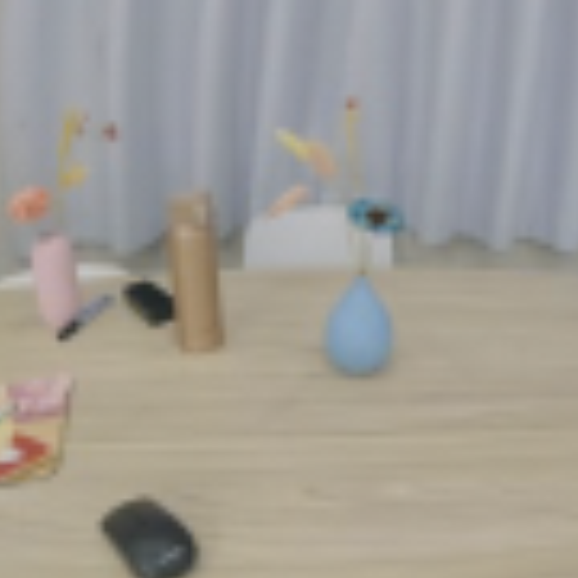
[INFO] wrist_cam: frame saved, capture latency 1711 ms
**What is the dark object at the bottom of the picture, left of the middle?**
It is a black computer mouse.

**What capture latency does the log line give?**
1711 ms

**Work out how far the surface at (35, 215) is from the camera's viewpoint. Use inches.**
Approximately 30.0 in.

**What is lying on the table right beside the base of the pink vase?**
a marker pen

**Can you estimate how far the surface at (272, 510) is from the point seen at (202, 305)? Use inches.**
They're about 12.7 in apart.

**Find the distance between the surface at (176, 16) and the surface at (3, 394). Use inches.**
approx 38.1 in

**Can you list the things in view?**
There are two vases with flowers, a tan bottle-like container, a pen, a small black object, a colourful packet, a computer mouse, a wooden table, white chairs and a pale curtain.

